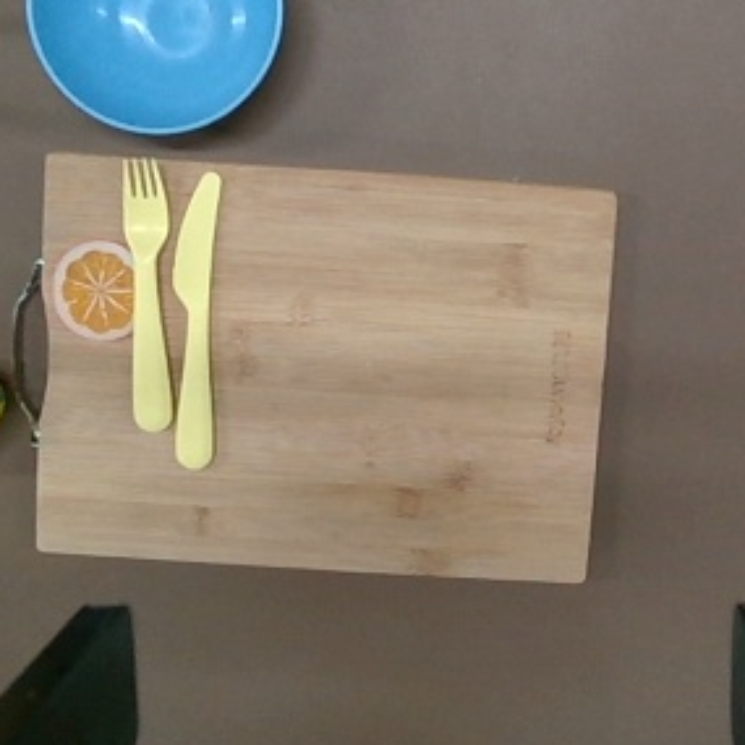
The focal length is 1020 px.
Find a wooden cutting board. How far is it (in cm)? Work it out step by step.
Position in the image: (406, 322)
Edge pixels: (47, 351), (600, 386)
Apparent size = sqrt((600 - 47)**2 + (386 - 351)**2) = 554 px
True size ~ 32.1 cm
Depth = focal length * true size / apparent size = 1020 * 32.1 / 554 = 59.1 cm
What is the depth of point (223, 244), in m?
0.582
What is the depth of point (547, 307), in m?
0.592
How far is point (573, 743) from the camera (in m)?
0.629
